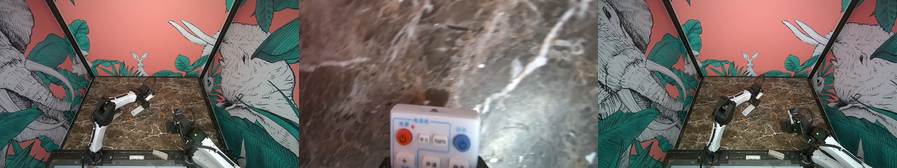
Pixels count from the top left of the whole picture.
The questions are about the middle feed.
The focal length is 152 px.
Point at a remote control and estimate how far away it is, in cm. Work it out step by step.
Pixel: (434, 146)
Edges: (390, 161), (477, 161)
Apparent size = 477 − 390 = 87 px
Actual size ≈ 4.7 cm
Depth = focal length × actual size ÷ apparent size = 152 × 4.7 ÷ 87 = 8.2 cm
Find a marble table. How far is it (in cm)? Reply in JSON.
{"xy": [337, 41], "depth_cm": 11.0}
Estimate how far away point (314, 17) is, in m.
0.11
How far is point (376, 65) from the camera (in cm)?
11.0
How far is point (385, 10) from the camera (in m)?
0.11
